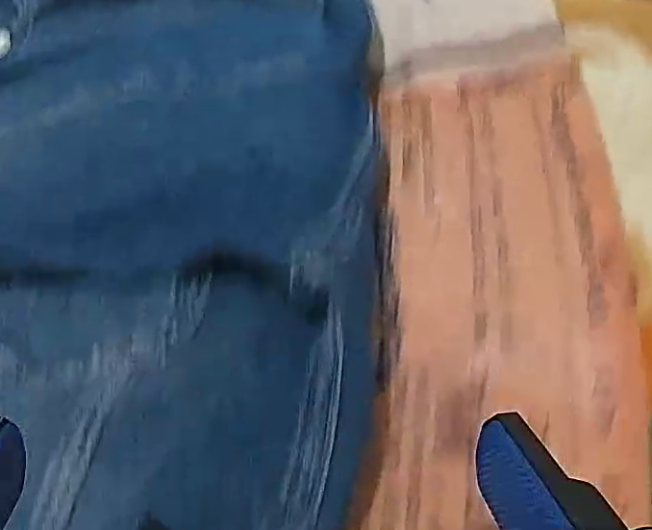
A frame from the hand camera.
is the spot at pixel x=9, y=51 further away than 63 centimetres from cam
no
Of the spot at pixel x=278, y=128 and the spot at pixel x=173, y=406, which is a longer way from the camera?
spot at pixel x=278, y=128
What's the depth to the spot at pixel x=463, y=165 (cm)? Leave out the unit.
28.8
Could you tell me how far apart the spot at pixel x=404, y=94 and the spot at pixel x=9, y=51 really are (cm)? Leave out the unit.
26.3
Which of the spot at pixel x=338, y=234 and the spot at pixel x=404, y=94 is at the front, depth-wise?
spot at pixel x=338, y=234
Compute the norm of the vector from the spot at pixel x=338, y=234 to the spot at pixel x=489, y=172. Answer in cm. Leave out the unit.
8.7
